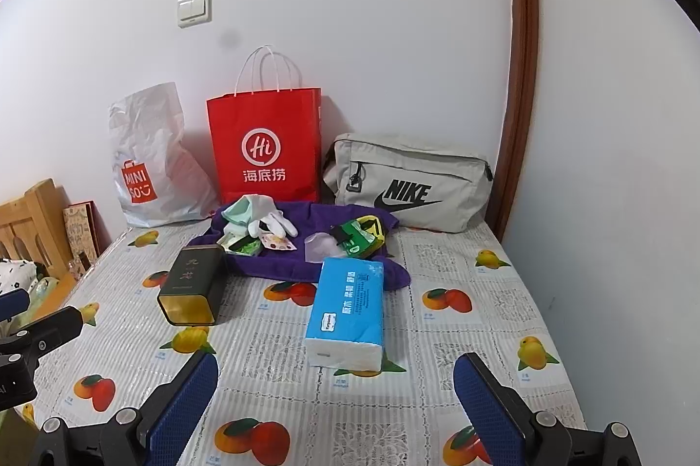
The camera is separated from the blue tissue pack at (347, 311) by three hundred fifty-four millimetres.
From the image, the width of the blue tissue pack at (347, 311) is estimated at eighty-seven millimetres.
